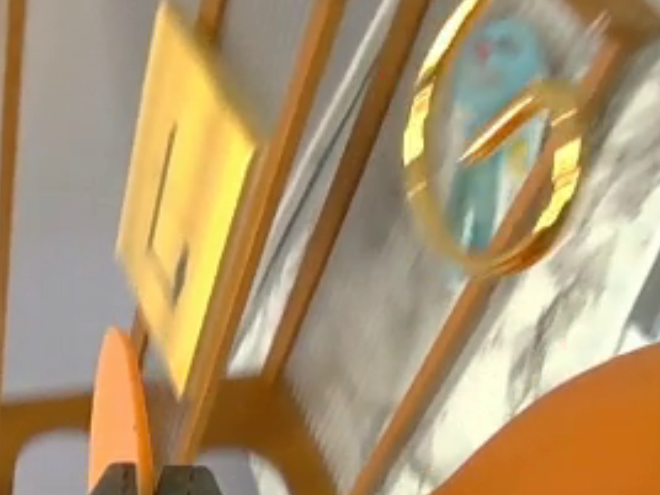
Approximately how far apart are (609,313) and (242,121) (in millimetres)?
219

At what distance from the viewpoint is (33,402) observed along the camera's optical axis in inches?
30.12

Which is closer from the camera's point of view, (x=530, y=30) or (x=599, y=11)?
(x=599, y=11)

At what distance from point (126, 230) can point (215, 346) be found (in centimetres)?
15.5

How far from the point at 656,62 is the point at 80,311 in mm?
580

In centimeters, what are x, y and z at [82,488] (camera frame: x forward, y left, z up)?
(94.9, 25.2, -24.6)

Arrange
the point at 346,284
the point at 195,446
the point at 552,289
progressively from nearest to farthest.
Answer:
the point at 552,289 → the point at 195,446 → the point at 346,284

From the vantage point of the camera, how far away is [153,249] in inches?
26.15

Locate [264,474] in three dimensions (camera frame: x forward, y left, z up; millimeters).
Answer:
(967, 66, -230)

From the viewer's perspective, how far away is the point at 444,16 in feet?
2.080

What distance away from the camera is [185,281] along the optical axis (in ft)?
2.036

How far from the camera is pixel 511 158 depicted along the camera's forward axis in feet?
1.899

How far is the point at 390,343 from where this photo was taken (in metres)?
0.728

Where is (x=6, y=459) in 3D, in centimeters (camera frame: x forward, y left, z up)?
(71.1, 24.9, -16.2)

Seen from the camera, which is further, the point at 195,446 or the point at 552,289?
the point at 195,446

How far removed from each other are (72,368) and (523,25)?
24.18 inches

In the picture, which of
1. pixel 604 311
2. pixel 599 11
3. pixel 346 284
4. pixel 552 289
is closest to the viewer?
pixel 599 11

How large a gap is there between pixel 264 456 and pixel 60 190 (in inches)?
11.13

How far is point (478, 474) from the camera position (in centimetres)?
17.2

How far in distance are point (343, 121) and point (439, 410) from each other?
0.225 m

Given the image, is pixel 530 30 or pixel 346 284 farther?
pixel 346 284

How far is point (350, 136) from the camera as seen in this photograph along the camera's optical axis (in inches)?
28.55

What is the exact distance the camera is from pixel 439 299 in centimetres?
66.6
